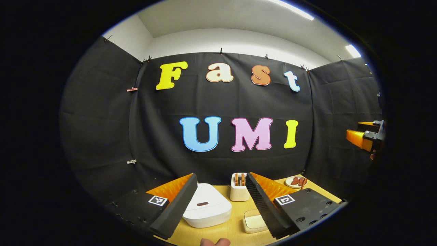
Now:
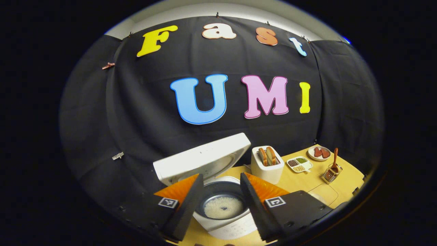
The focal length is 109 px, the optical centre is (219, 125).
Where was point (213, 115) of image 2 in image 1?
[208, 146]
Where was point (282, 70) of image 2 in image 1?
[269, 110]
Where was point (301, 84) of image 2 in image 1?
[287, 122]
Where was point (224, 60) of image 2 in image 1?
[220, 104]
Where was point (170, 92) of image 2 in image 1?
[179, 125]
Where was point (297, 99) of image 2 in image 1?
[282, 136]
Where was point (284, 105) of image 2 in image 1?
[267, 142]
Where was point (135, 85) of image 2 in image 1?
[154, 114]
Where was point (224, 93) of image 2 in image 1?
[217, 132]
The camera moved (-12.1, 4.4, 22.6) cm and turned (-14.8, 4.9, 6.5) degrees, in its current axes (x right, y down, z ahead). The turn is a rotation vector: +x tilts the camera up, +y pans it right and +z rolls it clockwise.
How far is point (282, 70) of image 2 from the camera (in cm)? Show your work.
Match in image 1: (269, 110)
Lens distortion: too large to triangulate
Estimated depth ≈ 59.6 cm
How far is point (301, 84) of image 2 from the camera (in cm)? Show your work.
Match in image 1: (287, 122)
Lens distortion: too large to triangulate
Estimated depth ≈ 64.1 cm
